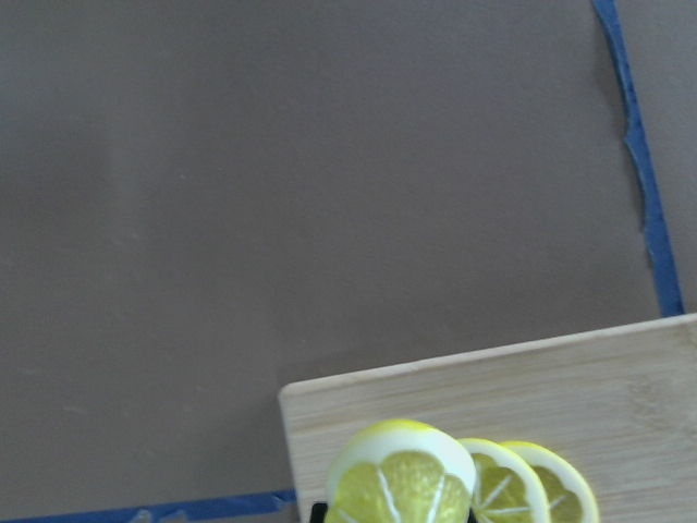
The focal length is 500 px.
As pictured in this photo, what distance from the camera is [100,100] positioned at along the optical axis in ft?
0.92

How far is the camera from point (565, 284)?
0.774 ft

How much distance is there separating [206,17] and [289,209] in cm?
11.6

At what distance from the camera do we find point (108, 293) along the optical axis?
27.2cm

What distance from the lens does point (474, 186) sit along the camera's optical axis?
0.805ft

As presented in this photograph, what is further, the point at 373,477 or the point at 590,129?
the point at 590,129

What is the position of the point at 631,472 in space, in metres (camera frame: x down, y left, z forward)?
(0.090, -0.119, 0.212)

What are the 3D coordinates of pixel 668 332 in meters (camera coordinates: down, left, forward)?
(0.031, -0.135, 0.214)

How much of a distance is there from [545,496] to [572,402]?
0.04 m

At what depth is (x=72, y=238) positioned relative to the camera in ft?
0.91

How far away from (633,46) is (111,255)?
0.929 ft

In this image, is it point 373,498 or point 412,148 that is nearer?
point 373,498

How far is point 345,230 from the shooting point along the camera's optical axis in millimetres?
254

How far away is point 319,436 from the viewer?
23.4 cm

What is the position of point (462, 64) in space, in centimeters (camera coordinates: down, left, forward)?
(-9.7, -5.6, 24.9)

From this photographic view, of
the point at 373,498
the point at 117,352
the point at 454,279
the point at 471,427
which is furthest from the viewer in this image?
the point at 117,352

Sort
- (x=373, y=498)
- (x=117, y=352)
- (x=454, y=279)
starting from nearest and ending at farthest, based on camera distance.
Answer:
1. (x=373, y=498)
2. (x=454, y=279)
3. (x=117, y=352)

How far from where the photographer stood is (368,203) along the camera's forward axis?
0.25 metres

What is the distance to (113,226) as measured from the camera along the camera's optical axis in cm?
27.4

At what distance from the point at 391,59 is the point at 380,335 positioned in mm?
139

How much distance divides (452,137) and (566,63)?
0.06m

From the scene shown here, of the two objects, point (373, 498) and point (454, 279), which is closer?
point (373, 498)

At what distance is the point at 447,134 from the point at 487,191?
34mm
